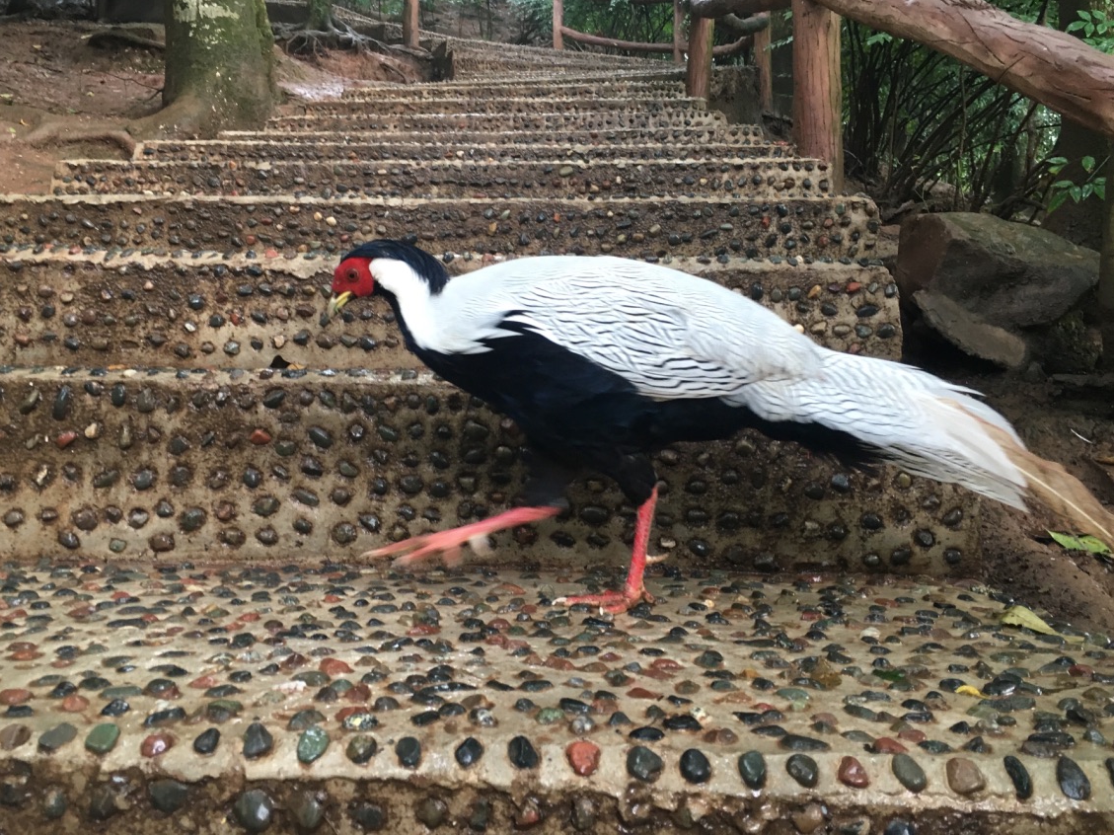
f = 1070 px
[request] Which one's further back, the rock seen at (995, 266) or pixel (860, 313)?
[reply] The rock seen at (995, 266)
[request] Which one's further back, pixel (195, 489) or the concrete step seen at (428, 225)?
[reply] The concrete step seen at (428, 225)
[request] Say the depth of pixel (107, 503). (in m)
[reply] 1.357m
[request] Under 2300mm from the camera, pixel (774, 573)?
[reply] Yes
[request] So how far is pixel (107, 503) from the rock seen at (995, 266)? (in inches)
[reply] 58.8in
